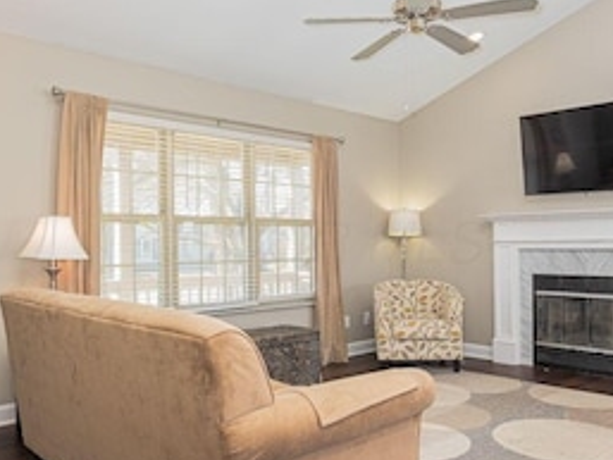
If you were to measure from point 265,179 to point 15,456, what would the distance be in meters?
3.11

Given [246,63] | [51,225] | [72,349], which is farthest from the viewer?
[246,63]

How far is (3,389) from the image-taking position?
403 cm

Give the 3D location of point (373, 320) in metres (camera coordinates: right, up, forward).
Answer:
(0.75, -1.00, 6.46)

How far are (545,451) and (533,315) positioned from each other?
2505 mm

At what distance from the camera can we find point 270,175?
5.71 m

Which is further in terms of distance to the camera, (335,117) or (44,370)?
(335,117)

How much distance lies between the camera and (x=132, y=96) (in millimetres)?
4697

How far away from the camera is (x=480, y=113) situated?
6.04m

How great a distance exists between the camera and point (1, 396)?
4021 mm

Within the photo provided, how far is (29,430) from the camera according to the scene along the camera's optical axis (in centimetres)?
319

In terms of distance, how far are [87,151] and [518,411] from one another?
3546mm

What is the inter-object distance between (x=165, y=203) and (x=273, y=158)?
4.05ft

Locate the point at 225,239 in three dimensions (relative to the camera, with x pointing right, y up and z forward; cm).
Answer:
(-70, -10, 536)

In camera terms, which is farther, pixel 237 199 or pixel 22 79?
pixel 237 199

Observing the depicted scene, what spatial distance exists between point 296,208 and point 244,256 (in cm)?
78

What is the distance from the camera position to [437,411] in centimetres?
405

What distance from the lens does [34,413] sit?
3090 mm

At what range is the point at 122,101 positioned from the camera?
15.2 feet

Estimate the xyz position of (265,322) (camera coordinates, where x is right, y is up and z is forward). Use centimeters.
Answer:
(-36, -88, 560)

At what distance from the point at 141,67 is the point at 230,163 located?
1108 millimetres

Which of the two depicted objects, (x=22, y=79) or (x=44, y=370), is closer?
(x=44, y=370)

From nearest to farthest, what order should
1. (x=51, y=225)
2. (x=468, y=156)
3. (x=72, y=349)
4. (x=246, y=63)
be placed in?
(x=72, y=349)
(x=51, y=225)
(x=246, y=63)
(x=468, y=156)
